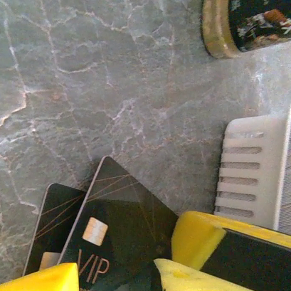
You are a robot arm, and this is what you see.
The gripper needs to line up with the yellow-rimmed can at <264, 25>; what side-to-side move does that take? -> right: 2.9 inches
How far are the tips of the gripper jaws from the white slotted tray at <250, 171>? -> 4.6 inches
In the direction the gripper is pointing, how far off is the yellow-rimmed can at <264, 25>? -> 3.5 inches
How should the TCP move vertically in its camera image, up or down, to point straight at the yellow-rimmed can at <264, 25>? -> up
